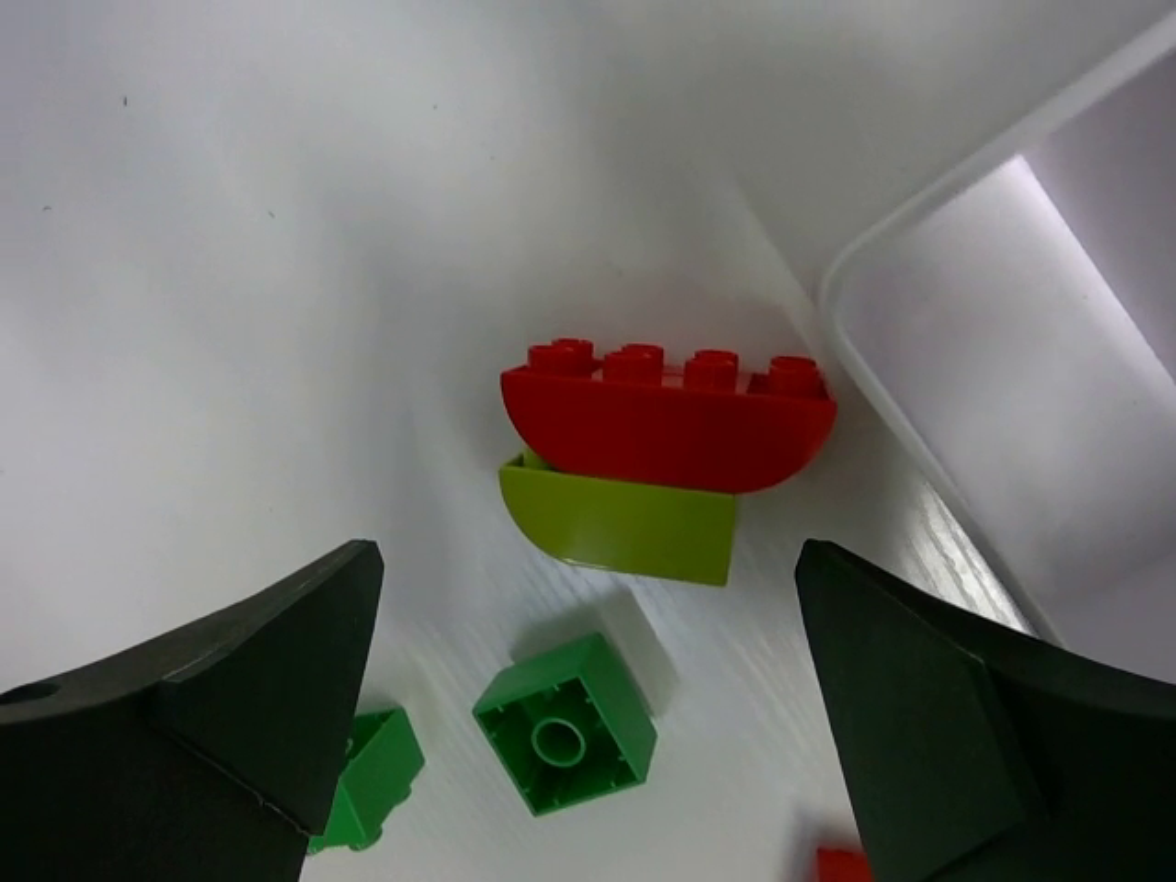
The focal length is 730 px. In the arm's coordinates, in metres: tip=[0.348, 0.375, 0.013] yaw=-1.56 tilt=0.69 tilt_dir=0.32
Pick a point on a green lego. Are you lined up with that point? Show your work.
Green lego: at (561, 715)
Spot straight below the gripper: (587, 554)
Error right in the image ≈ -0.008 m
Error up in the image ≈ -0.044 m
Image right, in the arm's axes = (cos(yaw), sin(yaw)) = (cos(-1.56), sin(-1.56)) = (0.011, -1.000)
Image up, in the arm's axes = (-sin(yaw), cos(yaw)) = (1.000, 0.011)
Move = error right · image right + error up · image up = -0.008 · (0.011, -1.000) + (-0.044) · (1.000, 0.011) = (-0.044, 0.008) m
Target = tip + move = (0.348, 0.375) + (-0.044, 0.008) = (0.304, 0.383) m
Length of the move = √((-0.044)² + 0.008²) = 0.045 m
Lined up (within 0.02 m)? 0.045 ≥ 0.02, so no
